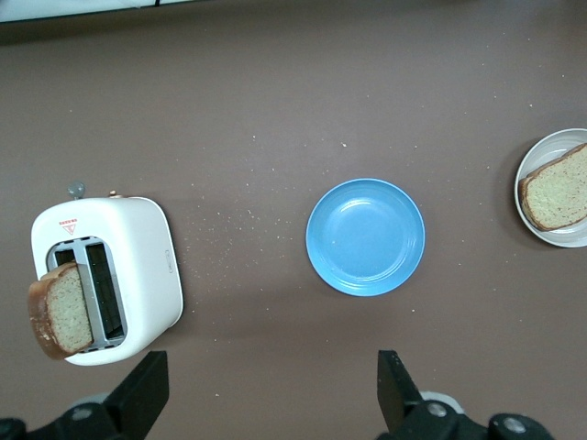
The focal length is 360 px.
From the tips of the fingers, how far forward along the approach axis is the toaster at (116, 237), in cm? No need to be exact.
Looks like 30 cm.

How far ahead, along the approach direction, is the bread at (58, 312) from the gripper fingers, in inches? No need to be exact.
10 in in the pointing direction.

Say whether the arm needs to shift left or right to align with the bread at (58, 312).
I'd say left.

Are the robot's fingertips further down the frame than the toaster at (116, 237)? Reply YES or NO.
YES.

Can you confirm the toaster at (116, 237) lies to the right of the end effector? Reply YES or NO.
NO

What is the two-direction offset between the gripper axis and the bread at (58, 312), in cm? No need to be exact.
Shift 27 cm to the left and 6 cm down.

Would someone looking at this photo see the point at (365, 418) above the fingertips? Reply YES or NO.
NO.

